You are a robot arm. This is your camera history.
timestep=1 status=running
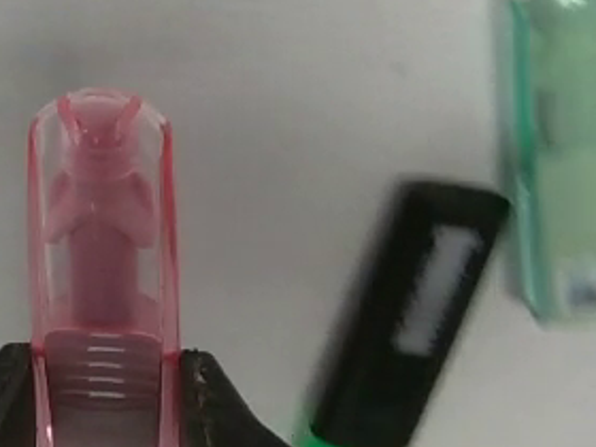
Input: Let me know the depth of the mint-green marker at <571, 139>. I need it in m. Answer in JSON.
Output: {"answer_m": 0.181}
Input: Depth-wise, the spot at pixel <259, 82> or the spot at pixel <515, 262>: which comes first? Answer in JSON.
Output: {"answer": "spot at pixel <259, 82>"}
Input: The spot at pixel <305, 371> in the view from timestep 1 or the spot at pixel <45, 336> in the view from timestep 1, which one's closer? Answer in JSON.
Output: {"answer": "spot at pixel <45, 336> in the view from timestep 1"}
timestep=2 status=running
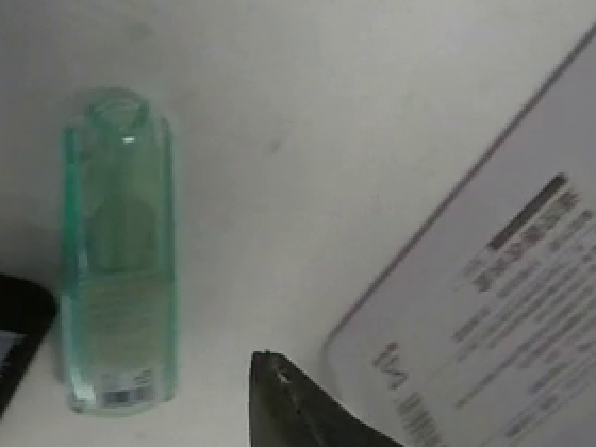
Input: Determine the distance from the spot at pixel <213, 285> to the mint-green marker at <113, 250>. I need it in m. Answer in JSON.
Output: {"answer_m": 0.037}
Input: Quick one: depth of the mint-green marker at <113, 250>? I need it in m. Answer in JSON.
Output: {"answer_m": 0.169}
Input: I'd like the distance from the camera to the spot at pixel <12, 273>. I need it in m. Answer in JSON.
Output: {"answer_m": 0.177}
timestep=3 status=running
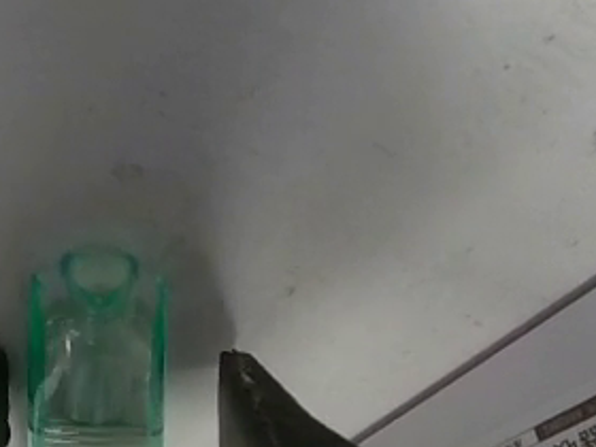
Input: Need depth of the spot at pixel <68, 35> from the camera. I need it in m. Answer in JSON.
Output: {"answer_m": 0.096}
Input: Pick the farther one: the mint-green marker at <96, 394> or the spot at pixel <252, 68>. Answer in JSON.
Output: {"answer": "mint-green marker at <96, 394>"}
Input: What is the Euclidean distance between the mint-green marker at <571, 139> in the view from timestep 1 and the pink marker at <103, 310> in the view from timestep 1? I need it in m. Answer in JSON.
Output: {"answer_m": 0.103}
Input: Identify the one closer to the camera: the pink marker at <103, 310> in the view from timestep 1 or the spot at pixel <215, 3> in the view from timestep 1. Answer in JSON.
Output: {"answer": "pink marker at <103, 310> in the view from timestep 1"}
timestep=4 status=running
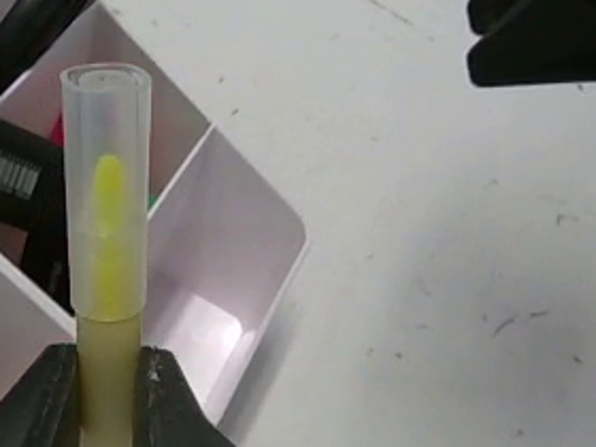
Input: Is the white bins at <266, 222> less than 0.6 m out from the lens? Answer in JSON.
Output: {"answer": true}
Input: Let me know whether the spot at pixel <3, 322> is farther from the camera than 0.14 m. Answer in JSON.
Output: {"answer": true}
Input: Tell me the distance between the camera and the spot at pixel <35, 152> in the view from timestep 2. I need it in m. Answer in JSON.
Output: {"answer_m": 0.160}
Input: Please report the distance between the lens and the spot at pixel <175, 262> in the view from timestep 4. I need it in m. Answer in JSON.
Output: {"answer_m": 0.335}
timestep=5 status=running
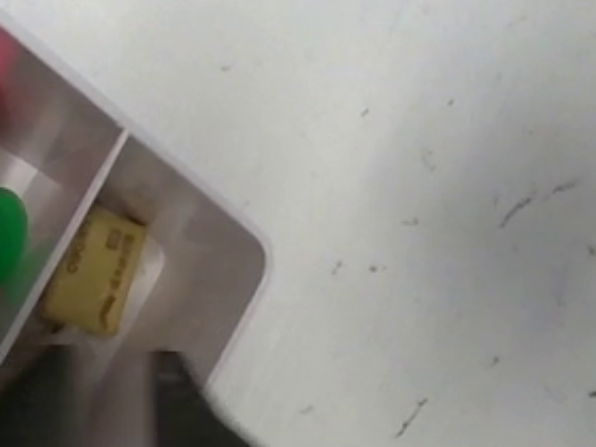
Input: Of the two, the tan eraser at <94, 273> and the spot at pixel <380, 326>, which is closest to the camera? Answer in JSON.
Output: {"answer": "tan eraser at <94, 273>"}
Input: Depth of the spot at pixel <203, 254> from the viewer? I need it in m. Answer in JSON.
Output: {"answer_m": 0.219}
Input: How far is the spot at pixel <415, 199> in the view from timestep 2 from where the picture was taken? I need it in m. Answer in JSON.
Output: {"answer_m": 0.205}
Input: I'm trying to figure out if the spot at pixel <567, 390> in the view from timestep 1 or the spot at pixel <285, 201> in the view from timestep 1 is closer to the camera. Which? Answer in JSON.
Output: {"answer": "spot at pixel <285, 201> in the view from timestep 1"}
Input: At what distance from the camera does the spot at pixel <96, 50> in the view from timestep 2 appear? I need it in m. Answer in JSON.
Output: {"answer_m": 0.152}
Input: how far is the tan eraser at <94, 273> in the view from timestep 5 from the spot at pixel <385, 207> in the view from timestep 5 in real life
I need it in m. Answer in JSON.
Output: {"answer_m": 0.104}
